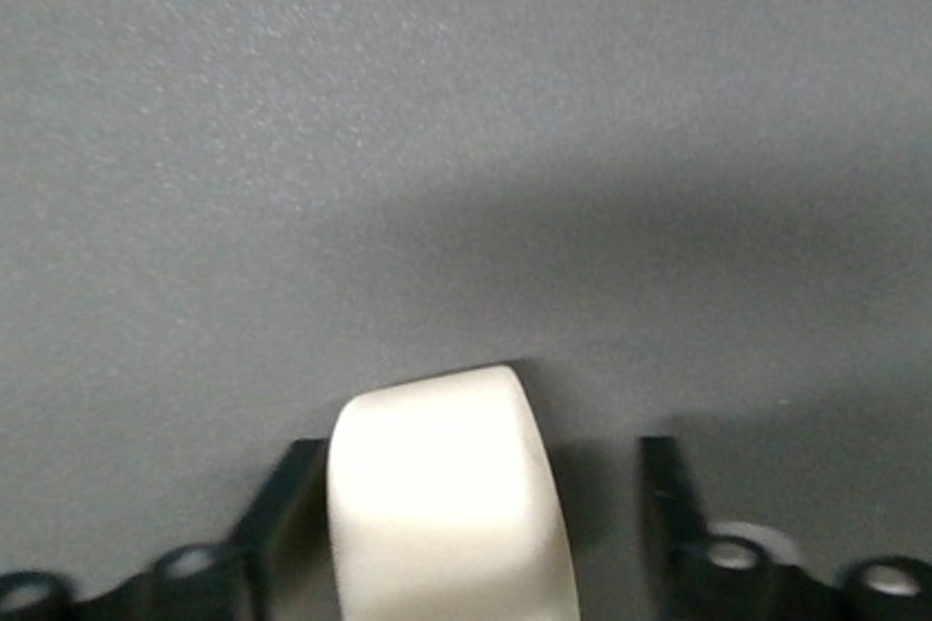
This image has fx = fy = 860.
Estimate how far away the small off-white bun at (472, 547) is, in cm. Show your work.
True size ≈ 3.7 cm
Opposite edges: (337, 567), (564, 535)
Size in pixels = √((564 - 337)² + (567 - 535)²) = 229 px
Depth = focal length · true size / size in pixels = 860 · 3.7 / 229 = 13.9 cm
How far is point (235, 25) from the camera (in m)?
0.16
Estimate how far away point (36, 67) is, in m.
0.16
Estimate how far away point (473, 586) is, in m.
0.13
